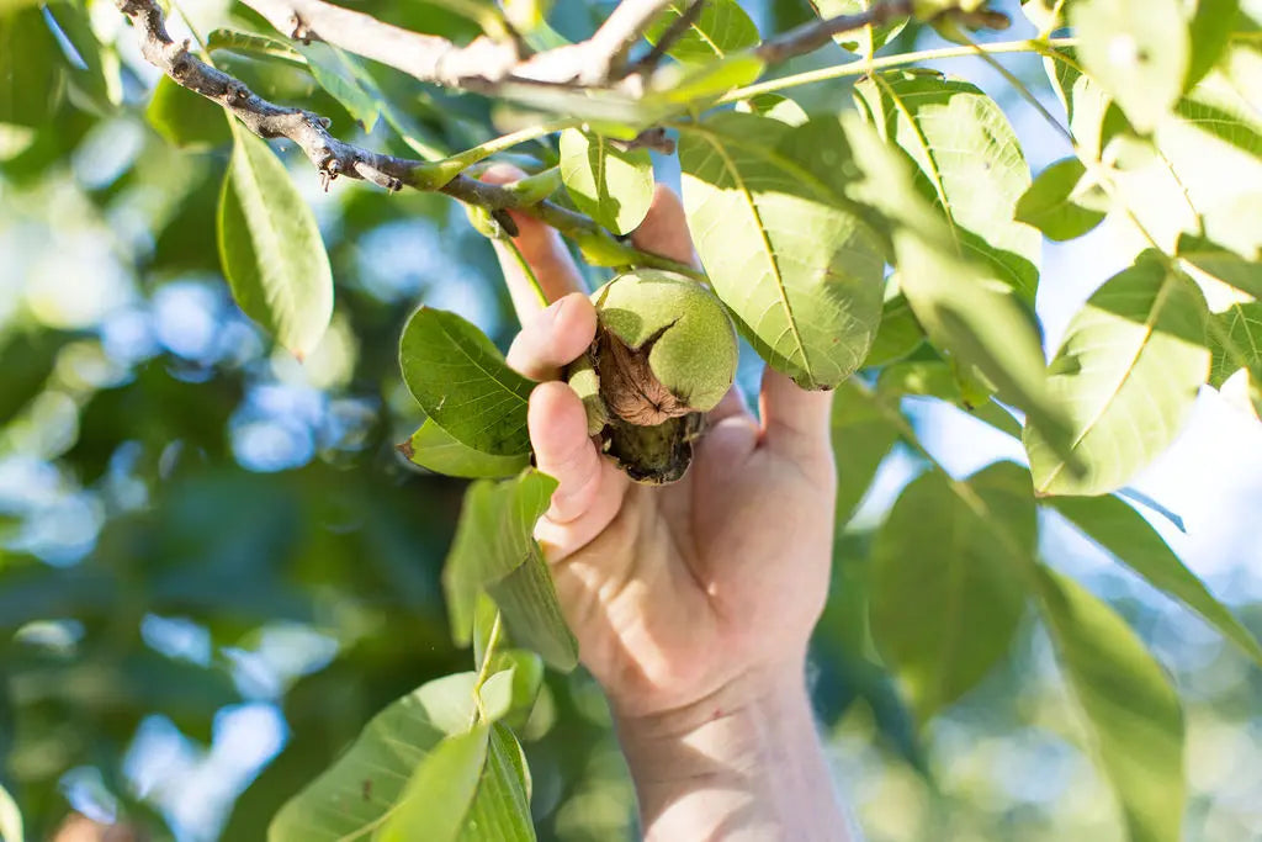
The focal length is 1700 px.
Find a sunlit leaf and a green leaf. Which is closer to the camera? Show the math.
Sunlit leaf: pixel (783, 243), depth ≈ 43.9 cm
Green leaf: pixel (954, 287), depth ≈ 36.6 cm
Comparison: 36.6 < 43.9
Closer to the camera: green leaf
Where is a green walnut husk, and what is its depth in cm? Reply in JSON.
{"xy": [653, 370], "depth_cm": 46.8}
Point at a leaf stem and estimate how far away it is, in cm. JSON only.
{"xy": [897, 61], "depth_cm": 45.4}
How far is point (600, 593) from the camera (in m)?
0.617
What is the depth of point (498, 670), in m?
0.471
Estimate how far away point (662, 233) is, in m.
0.644
